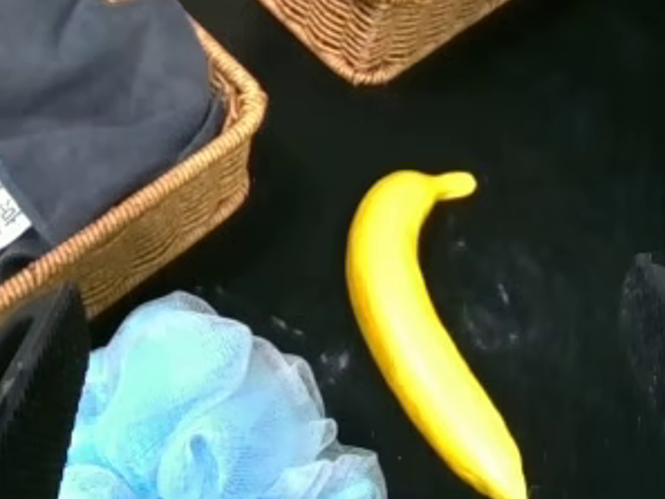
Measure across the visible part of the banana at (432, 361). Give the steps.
True size: about 15.4 cm
Endpoints: (401, 173), (450, 467)
Size in the image = sqrt((450 - 401)^2 + (467 - 173)^2) = 298 px
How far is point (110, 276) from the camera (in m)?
0.33
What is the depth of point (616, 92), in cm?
47.0
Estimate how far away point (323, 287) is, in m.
0.38
